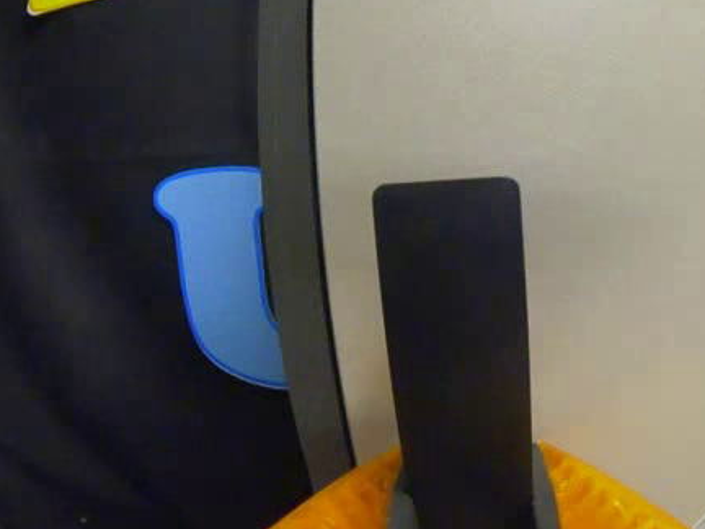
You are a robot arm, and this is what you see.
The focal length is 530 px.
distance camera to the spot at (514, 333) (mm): 99
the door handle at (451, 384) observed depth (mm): 105
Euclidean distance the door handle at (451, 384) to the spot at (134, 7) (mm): 672
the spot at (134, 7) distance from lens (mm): 561
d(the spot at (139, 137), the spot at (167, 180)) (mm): 72
